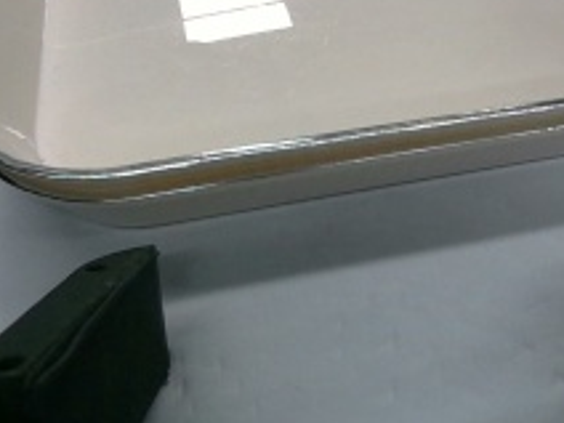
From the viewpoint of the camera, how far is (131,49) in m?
0.146

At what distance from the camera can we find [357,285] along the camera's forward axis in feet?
0.358

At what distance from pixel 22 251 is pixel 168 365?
0.039 metres

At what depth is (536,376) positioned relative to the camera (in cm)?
9.6

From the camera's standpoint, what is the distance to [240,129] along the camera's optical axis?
0.129m

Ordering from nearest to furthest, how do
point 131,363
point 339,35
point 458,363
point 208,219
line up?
point 131,363 < point 458,363 < point 208,219 < point 339,35

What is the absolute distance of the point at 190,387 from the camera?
100 millimetres

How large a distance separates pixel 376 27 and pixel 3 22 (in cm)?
8.4

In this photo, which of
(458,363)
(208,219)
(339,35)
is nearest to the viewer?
(458,363)

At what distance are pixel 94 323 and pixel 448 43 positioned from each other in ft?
0.361

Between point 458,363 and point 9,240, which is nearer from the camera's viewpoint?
point 458,363

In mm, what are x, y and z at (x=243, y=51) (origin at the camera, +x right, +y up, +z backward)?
(-9, 38, -143)

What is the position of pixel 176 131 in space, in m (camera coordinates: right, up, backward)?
(-0.022, 0.017, -0.130)

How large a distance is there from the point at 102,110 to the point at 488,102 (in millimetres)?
87

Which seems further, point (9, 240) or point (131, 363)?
point (9, 240)

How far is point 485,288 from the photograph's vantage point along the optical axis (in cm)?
10.7

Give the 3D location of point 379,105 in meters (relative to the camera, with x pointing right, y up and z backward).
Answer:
(0.022, 0.024, -0.131)

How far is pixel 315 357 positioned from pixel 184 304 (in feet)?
0.087

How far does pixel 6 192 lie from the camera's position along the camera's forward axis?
0.419 feet

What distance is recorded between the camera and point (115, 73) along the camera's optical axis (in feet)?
0.463

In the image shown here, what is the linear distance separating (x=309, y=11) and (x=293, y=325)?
8.5 cm

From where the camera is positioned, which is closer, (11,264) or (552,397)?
(552,397)

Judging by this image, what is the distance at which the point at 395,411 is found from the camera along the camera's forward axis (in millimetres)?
95
